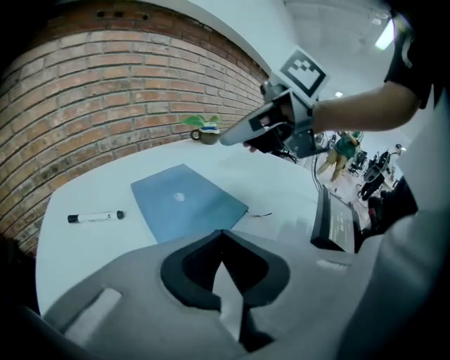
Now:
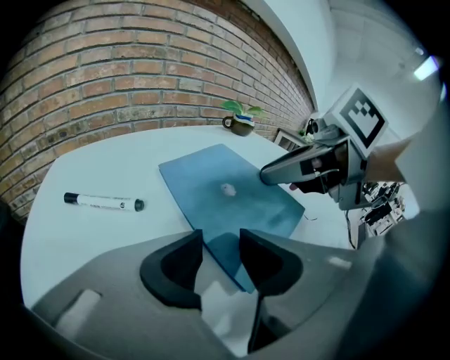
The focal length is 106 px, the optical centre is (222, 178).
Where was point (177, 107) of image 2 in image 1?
[150, 129]
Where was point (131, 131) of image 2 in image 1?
[113, 158]
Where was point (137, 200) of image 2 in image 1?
[118, 211]
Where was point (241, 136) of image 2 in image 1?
[209, 144]
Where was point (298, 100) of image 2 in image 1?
hidden
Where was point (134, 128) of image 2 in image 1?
[116, 155]
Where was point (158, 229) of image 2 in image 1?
[133, 229]
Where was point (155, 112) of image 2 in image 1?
[131, 138]
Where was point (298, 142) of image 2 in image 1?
hidden
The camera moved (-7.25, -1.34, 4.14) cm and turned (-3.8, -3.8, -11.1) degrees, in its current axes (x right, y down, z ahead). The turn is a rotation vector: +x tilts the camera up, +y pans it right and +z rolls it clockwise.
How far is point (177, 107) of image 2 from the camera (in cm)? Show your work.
Match in image 1: (150, 129)
Lens distortion: too large to triangulate
Depth by eye ~ 40.0 cm
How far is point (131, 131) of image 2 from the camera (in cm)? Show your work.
Match in image 1: (113, 158)
Lens distortion: too large to triangulate
Depth by eye ~ 33.2 cm
